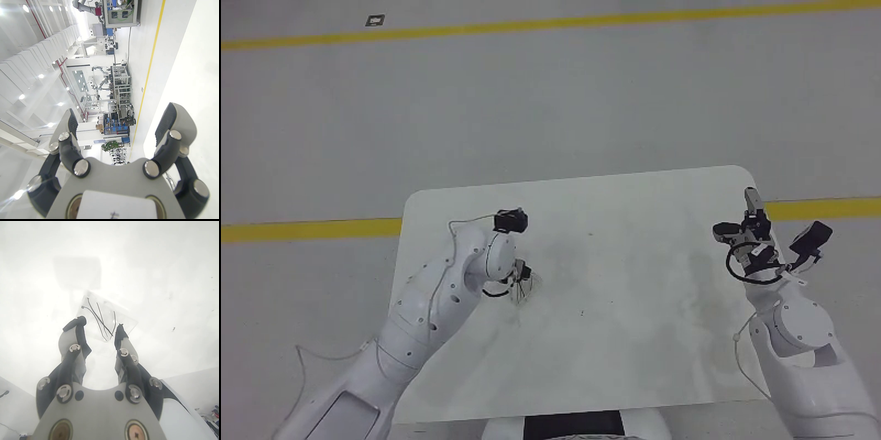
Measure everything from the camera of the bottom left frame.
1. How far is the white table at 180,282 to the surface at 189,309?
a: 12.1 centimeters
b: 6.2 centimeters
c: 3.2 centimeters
b
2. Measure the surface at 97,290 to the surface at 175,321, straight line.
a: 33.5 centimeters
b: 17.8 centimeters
b
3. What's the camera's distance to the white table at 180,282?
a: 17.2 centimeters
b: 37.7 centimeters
a
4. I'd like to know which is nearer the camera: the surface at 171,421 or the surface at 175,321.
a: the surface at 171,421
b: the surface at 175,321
b
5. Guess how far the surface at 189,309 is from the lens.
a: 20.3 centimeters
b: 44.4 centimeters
a
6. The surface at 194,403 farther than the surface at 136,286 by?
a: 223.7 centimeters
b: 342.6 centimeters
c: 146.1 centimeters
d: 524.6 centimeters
a
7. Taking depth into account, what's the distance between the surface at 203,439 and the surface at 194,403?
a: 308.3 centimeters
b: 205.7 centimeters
a
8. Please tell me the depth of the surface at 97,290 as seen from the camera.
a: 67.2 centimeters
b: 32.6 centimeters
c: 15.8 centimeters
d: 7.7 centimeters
c
